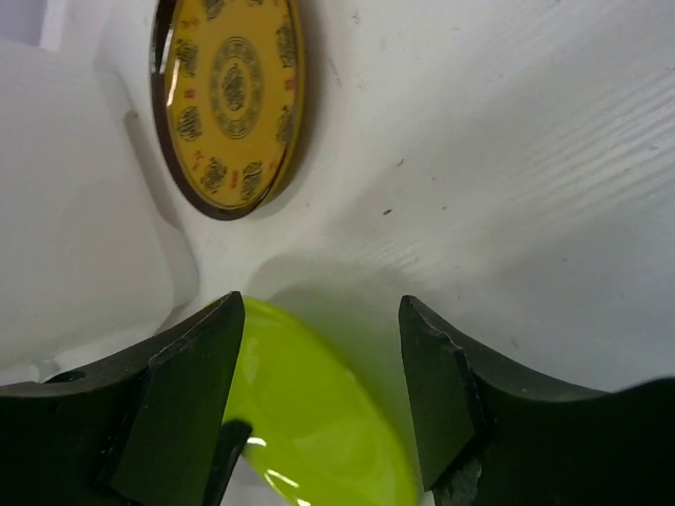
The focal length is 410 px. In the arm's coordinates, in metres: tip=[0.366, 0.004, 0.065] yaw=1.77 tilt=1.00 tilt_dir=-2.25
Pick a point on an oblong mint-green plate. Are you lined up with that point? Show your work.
Oblong mint-green plate: at (324, 447)
Going straight down, the gripper lands at: (398, 284)
Gap right in the image ~ -0.041 m
Gap up in the image ~ -0.098 m
Image right, in the arm's axes = (cos(yaw), sin(yaw)) = (cos(1.77), sin(1.77)) = (-0.198, 0.980)
Image up, in the arm's axes = (-sin(yaw), cos(yaw)) = (-0.980, -0.198)
Move = gap right * image right + gap up * image up = -0.041 * (-0.198, 0.980) + (-0.098) * (-0.980, -0.198) = (0.104, -0.021) m
Goal = tip + move = (0.366, 0.004) + (0.104, -0.021) = (0.470, -0.017) m
Length of the move = sqrt(0.104**2 + (-0.021)**2) = 0.106 m
Lined up (within 0.02 m)? 0.106 >= 0.02, so no
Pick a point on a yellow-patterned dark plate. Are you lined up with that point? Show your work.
Yellow-patterned dark plate: at (228, 57)
Going straight down, the gripper lands at: (398, 284)
Gap right in the image ~ -0.115 m
Gap up in the image ~ 0.114 m
Image right, in the arm's axes = (cos(yaw), sin(yaw)) = (cos(1.77), sin(1.77)) = (-0.198, 0.980)
Image up, in the arm's axes = (-sin(yaw), cos(yaw)) = (-0.980, -0.198)
Move = gap right * image right + gap up * image up = -0.115 * (-0.198, 0.980) + 0.114 * (-0.980, -0.198) = (-0.089, -0.135) m
Goal = tip + move = (0.366, 0.004) + (-0.089, -0.135) = (0.277, -0.131) m
Length of the move = sqrt((-0.089)**2 + (-0.135)**2) = 0.162 m
Lined up (within 0.02 m)? 0.162 >= 0.02, so no
